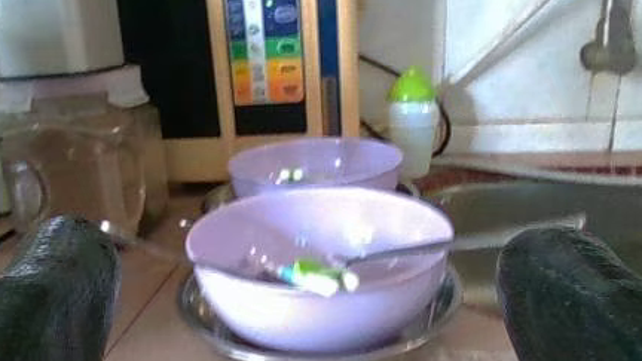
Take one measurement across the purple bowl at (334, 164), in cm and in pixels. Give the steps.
Real size ≈ 14.3 cm
Endpoints: (229, 169), (400, 161)
Size in pixels = √((400 − 229)² + (169 − 161)²) = 171 px
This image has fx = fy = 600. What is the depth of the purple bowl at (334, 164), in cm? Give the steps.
Distance = focal length × real size / size in pixels = 600 × 14.3 / 171 = 50.2 cm
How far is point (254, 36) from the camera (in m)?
0.559
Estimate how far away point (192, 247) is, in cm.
33.8
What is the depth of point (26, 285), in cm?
7.6
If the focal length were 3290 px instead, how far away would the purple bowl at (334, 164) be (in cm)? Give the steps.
Distance = focal length × real size / size in pixels = 3290 × 14.3 / 171 = 275.1 cm
